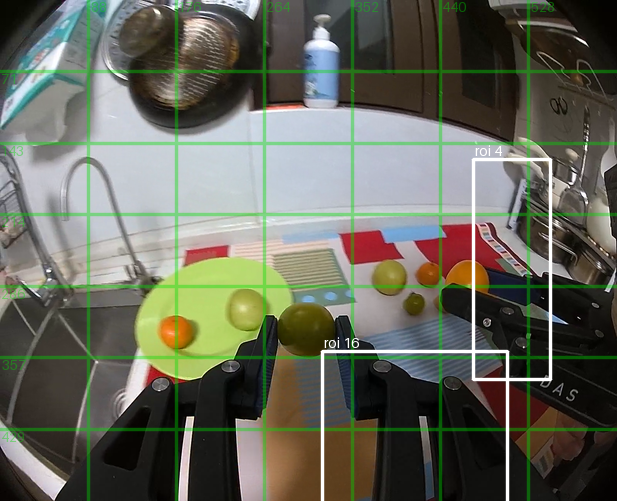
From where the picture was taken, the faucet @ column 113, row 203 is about 26.3 centimetres away.
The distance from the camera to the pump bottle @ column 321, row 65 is 29.2 centimetres.
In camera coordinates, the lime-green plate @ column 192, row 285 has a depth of 33.9 centimetres.
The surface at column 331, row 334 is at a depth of 11.5 centimetres.
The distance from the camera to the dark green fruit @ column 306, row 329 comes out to 11.1 centimetres.
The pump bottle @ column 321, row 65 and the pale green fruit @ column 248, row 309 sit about 39.1 centimetres from each other.
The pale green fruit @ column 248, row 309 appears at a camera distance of 25.7 centimetres.
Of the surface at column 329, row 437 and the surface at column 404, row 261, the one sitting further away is the surface at column 404, row 261.
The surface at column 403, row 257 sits 40.9 centimetres from the camera.
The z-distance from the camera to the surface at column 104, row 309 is 32.4 centimetres.
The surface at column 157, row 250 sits 41.1 centimetres from the camera.
